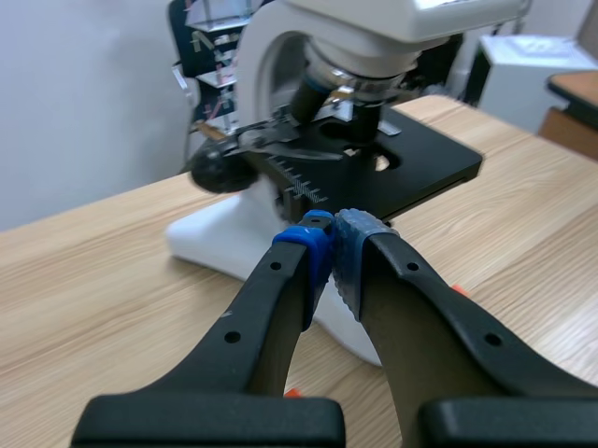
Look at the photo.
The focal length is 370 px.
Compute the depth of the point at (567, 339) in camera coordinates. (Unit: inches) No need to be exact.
about 14 inches
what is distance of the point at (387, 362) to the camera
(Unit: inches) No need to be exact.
about 4 inches
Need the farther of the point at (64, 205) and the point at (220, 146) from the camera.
the point at (64, 205)
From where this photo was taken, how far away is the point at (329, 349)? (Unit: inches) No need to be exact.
about 14 inches
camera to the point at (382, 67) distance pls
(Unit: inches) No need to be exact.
about 8 inches
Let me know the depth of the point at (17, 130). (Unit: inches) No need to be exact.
about 45 inches
